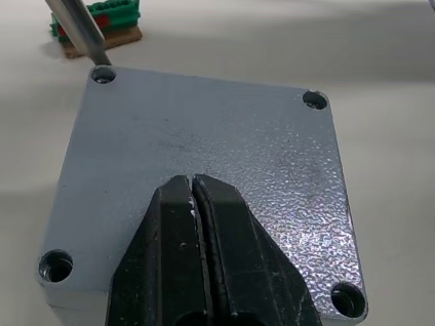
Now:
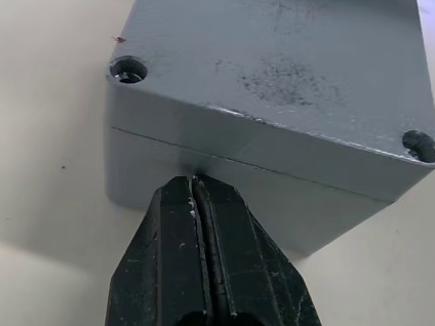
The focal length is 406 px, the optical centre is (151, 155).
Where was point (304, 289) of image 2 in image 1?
on the gripper
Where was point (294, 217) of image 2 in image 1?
out of view
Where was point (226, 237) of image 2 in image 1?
on the gripper
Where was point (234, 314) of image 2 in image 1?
on the gripper
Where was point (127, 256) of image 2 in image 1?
on the gripper
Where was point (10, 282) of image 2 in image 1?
out of view
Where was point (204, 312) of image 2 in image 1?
on the gripper
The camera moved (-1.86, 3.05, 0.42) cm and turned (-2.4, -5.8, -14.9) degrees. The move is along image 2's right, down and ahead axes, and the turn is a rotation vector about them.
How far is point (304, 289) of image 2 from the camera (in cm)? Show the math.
Same point in image 1: it moves with the camera, so can't triangulate
Estimated depth: about 6.2 cm
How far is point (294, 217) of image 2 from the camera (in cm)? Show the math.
Same point in image 1: out of view, so can't triangulate
Estimated depth: about 10.2 cm
